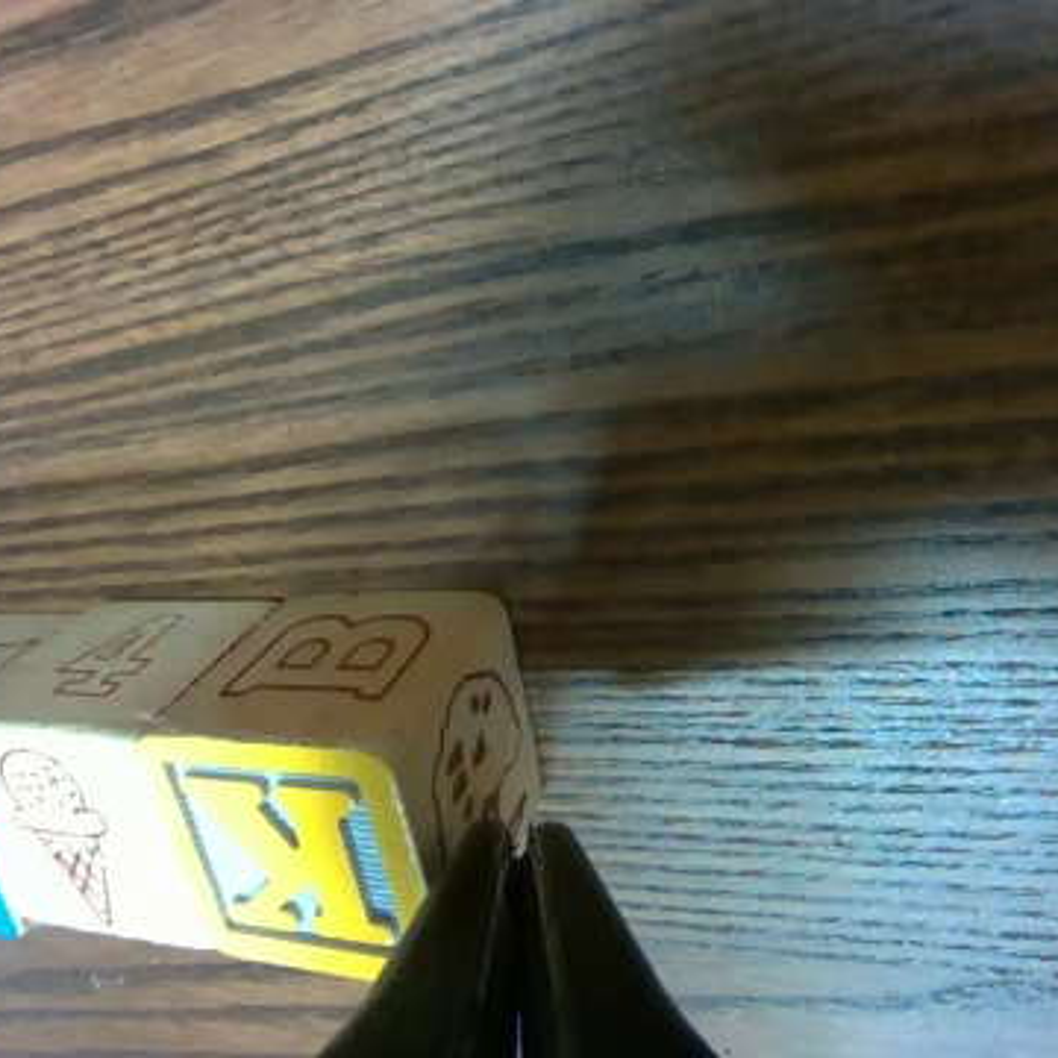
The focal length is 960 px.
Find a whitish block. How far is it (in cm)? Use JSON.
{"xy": [36, 745], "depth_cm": 9.7}
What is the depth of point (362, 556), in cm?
11.3
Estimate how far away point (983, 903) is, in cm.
10.5
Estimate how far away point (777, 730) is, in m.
0.104
